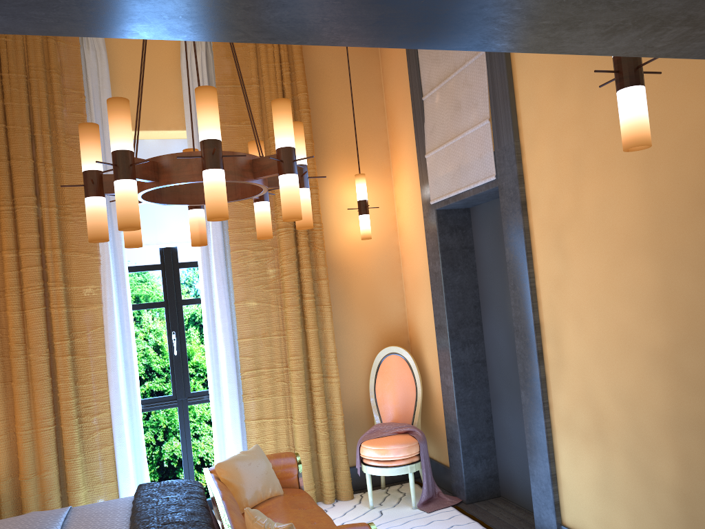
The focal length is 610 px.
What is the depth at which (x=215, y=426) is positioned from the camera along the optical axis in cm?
460

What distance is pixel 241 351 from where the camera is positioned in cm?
466

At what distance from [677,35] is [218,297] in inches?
147

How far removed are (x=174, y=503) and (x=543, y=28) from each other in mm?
2869

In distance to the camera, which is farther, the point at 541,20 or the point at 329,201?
the point at 329,201

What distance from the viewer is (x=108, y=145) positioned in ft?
14.7

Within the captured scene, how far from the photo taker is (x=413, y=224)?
4.97 m

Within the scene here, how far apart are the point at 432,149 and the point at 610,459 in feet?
7.91

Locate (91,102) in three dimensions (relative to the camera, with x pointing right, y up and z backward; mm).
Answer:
(-1897, 1265, -4432)

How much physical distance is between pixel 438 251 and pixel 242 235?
1494mm

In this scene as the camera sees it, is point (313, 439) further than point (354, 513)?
Yes

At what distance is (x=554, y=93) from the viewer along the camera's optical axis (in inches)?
125

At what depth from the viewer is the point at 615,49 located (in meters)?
1.44

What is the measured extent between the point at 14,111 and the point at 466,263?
132 inches

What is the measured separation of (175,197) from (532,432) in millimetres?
2398

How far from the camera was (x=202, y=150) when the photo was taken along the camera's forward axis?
7.95 ft

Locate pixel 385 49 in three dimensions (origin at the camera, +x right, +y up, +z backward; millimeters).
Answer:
(284, 1938, -5190)

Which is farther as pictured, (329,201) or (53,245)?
(329,201)

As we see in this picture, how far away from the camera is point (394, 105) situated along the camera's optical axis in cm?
513

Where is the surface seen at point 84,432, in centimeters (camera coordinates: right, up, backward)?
(-188, -108, -427)

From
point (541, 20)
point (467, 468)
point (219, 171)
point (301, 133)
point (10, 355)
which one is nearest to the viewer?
point (541, 20)

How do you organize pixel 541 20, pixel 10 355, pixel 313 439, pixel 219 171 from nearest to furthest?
1. pixel 541 20
2. pixel 219 171
3. pixel 10 355
4. pixel 313 439

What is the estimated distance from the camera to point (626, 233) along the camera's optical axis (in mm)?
2793
